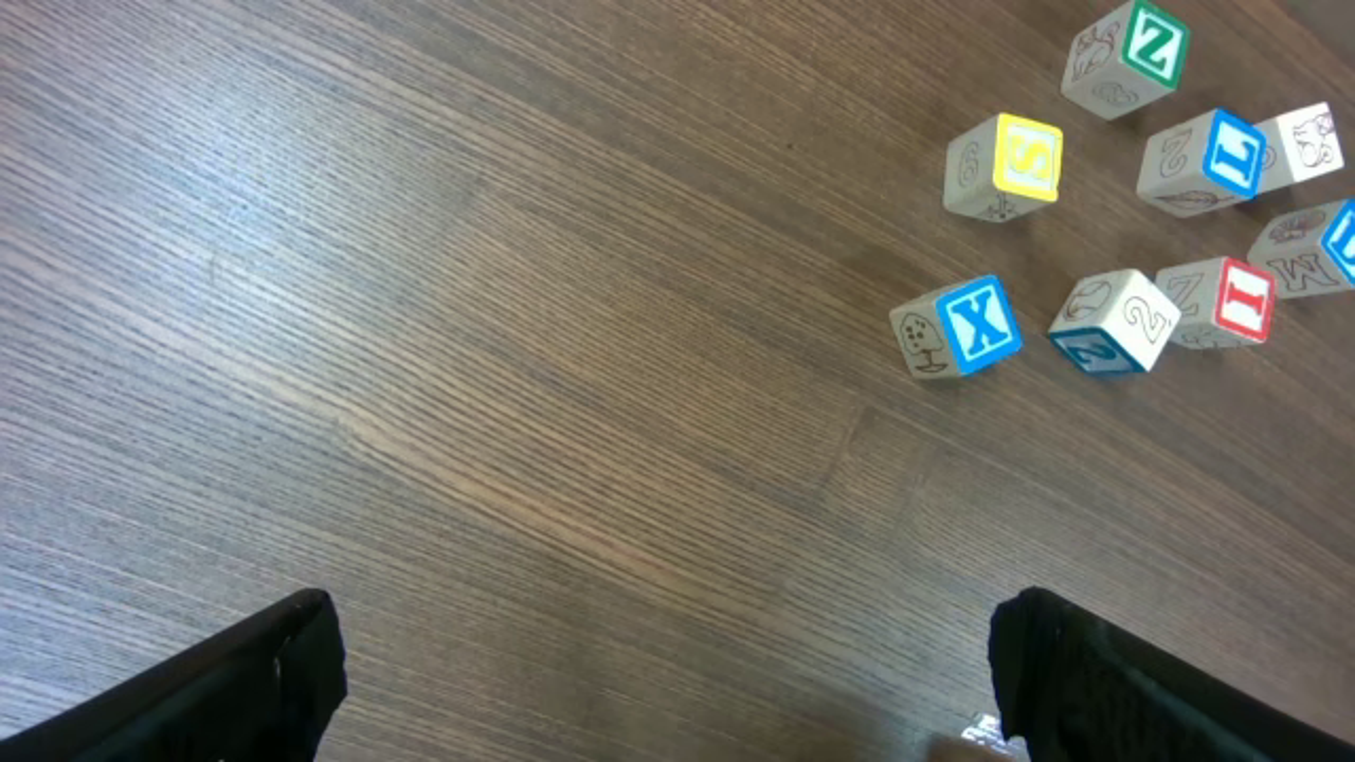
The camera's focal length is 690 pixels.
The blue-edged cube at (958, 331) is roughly 4 cm across.
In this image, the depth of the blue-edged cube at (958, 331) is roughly 25 cm.
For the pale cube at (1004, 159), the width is 4 cm.
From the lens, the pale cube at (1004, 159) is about 26 cm away.
